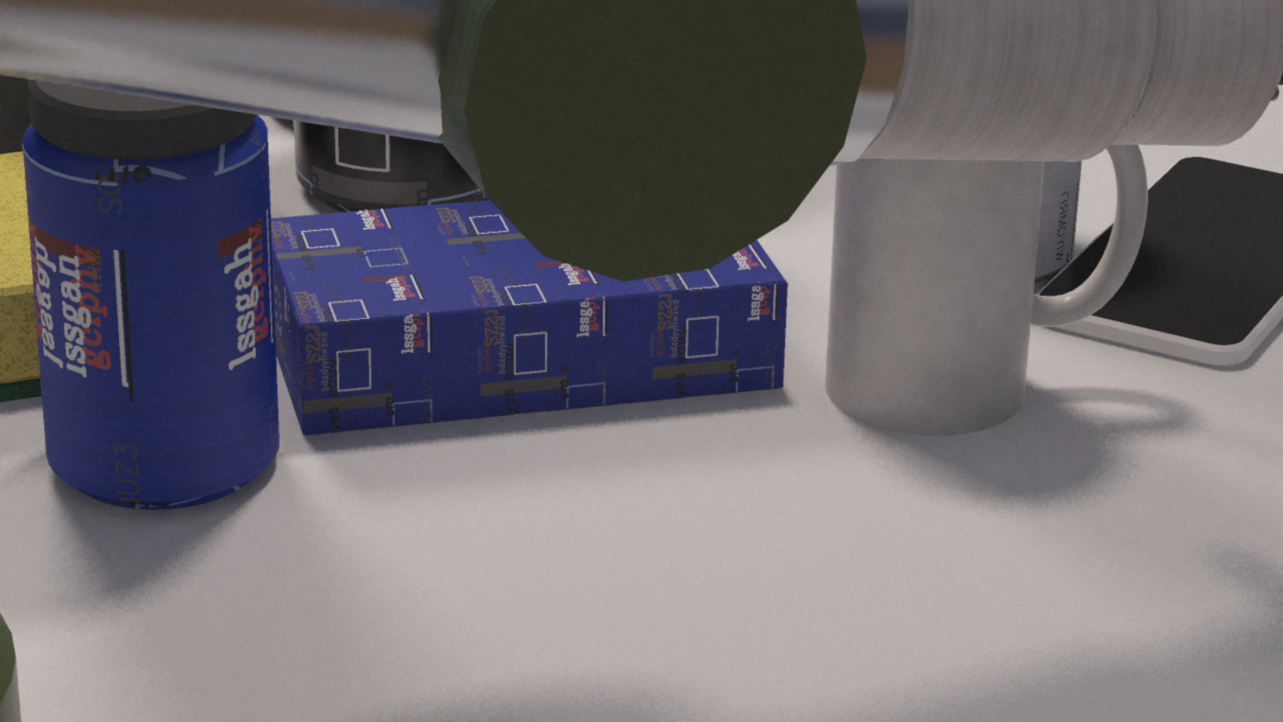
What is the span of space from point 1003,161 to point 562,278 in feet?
0.488

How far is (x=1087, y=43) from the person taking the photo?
0.789 m

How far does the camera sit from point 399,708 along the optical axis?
0.824 m

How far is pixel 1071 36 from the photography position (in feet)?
2.581

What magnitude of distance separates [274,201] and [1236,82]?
43.3cm

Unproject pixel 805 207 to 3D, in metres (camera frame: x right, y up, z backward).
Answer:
(0.062, 0.057, -1.137)

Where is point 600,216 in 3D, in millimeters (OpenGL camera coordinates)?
(-10, 35, -733)

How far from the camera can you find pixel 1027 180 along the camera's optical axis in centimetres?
94.8

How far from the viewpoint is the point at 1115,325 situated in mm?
1034

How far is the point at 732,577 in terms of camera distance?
89.1 cm

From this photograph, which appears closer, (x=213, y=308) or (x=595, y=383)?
(x=213, y=308)

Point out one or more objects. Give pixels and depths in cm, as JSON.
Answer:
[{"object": "jar", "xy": [151, 294], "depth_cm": 88.2}, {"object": "mug", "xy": [952, 287], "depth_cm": 95.1}]

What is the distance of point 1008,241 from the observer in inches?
37.45

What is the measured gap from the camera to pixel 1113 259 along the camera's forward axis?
3.239ft

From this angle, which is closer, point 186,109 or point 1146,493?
point 186,109

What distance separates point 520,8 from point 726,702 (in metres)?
0.223

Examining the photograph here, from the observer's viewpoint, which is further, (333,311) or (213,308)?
(333,311)

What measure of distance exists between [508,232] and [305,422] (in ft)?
0.335
